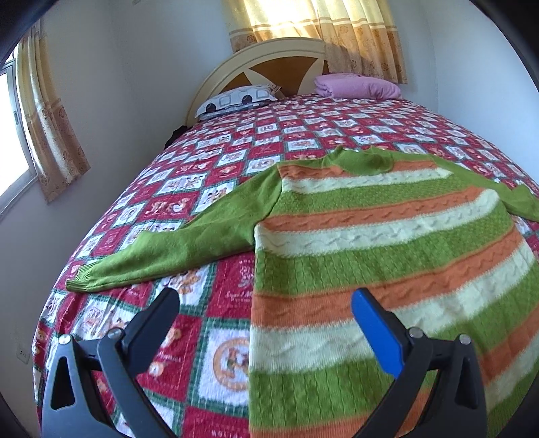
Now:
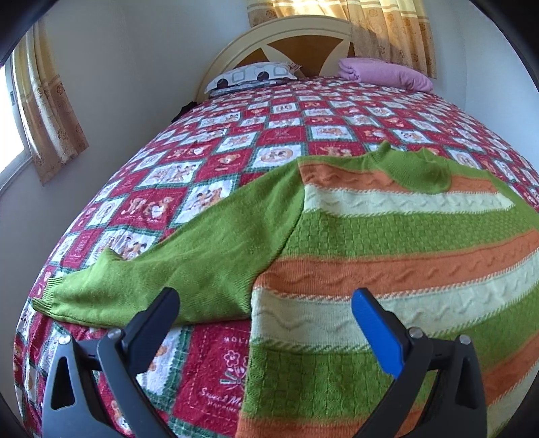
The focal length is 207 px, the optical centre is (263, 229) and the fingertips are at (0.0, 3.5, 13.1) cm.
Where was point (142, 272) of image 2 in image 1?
[182, 232]
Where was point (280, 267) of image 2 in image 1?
[269, 220]
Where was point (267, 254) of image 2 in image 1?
[261, 215]
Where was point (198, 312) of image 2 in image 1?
[222, 247]
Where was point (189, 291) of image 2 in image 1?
[216, 237]
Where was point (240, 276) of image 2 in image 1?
[246, 225]
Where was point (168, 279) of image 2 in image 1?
[201, 233]
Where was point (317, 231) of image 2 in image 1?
[290, 201]
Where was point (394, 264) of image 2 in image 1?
[339, 214]
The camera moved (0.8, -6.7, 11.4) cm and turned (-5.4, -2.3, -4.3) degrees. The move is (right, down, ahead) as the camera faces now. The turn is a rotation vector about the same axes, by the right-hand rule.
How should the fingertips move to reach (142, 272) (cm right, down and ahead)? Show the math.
Same point in image 1: (182, 232)
Lens distortion: too large to triangulate
Depth ~ 16.1 cm
Right of the camera ~ -10.9 cm
Down from the camera ~ 3.8 cm
Offset = (right, down, depth) - fingertips = (-10.9, 3.8, 16.1) - (0.0, 3.5, 13.1) = (-10.9, 0.3, 3.0) cm
Between the fingers? no
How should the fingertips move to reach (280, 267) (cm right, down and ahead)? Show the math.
Same point in image 1: (269, 220)
Lens distortion: small
Corrected for the turn = (269, 220) rotated by (5.4, 2.3, 4.3) degrees = (279, 201)
Disparity in y = 201 - 267 = -66 px
Pixels from centre = 201 - 229 = -28 px
Depth = (focal length * move down - pixels from centre * move ahead) / disparity = (207 * (-6.7) - (-28) * 11.4) / (-66) = (-1386.9 - (-319.2)) / (-66) = -1067.7 / (-66) = 16.2 cm
Right of the camera = (x - centre x) * depth / focal length = (280 - 263) * 16.2 / 207 = 1.3 cm
Down from the camera = (y - centre y) * depth / focal length = (267 - 229) * 16.2 / 207 = 3.0 cm
Offset = (right, down, depth) - fingertips = (1.3, 3.0, 16.2) - (0.0, 3.5, 13.1) = (1.3, -0.5, 3.1) cm
Between the fingers? no
